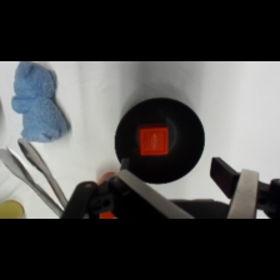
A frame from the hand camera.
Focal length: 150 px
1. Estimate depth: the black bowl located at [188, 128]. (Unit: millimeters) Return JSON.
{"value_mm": 319}
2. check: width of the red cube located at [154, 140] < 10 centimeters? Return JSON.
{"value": true}
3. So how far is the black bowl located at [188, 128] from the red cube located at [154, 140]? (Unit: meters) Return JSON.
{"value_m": 0.079}
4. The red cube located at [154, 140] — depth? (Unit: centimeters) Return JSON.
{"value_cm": 30.2}
